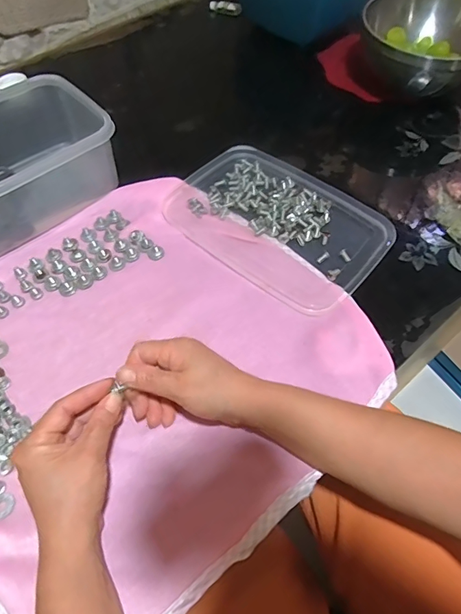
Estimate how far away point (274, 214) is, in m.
0.50
